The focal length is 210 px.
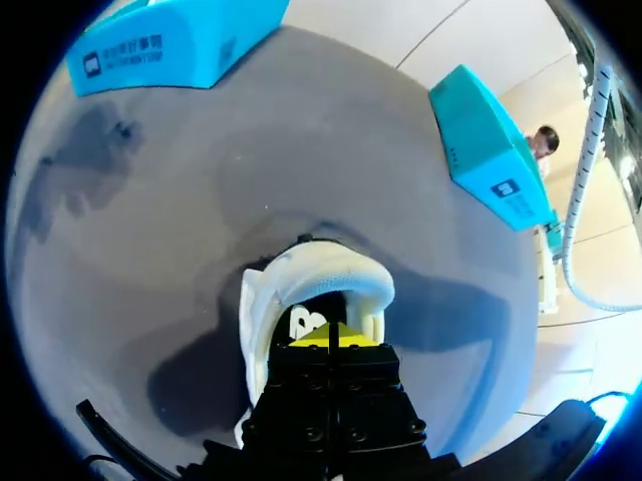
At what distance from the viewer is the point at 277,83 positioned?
0.221 meters

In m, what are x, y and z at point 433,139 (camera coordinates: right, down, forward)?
(0.192, -0.207, 0.340)

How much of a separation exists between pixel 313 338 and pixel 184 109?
27.5cm

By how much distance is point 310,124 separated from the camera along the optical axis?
227 millimetres

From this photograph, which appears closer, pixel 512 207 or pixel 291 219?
pixel 291 219

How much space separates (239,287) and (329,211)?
0.372 ft

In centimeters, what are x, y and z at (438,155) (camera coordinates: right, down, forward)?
(19.1, -16.8, 33.1)

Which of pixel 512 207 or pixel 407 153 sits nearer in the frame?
pixel 407 153

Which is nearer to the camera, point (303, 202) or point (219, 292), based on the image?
point (219, 292)

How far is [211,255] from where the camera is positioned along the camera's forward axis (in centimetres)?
15.8

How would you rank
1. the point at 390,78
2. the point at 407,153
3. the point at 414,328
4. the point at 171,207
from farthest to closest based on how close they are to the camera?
the point at 390,78
the point at 407,153
the point at 414,328
the point at 171,207

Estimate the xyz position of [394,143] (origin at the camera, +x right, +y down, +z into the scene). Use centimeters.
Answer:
(8.9, -15.5, 28.2)

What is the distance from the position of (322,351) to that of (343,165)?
0.208 m

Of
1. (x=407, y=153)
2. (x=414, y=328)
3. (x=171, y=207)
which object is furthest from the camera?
(x=407, y=153)

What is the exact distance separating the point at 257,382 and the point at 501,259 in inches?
19.69

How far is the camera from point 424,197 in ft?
0.922

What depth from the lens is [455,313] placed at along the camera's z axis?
26.5cm

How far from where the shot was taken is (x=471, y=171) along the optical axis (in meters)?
0.289

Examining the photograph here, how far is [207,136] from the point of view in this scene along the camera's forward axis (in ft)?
0.563

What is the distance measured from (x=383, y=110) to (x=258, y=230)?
0.938ft

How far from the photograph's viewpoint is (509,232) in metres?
0.423

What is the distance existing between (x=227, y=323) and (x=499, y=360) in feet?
1.706

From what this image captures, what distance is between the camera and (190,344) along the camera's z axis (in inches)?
5.26
